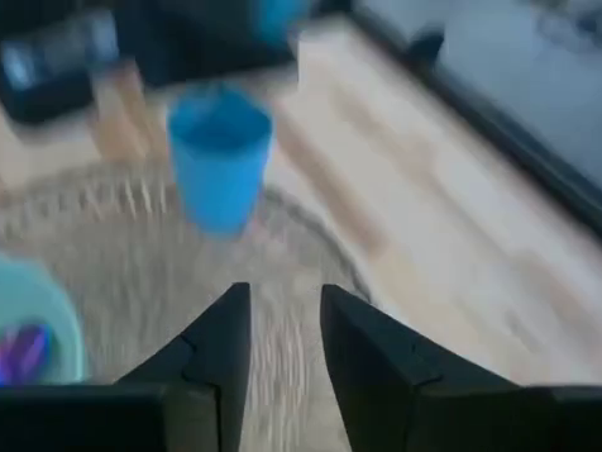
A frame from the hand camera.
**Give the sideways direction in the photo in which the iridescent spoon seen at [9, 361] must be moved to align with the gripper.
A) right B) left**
A

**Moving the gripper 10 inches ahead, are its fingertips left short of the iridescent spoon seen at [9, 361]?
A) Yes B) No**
B

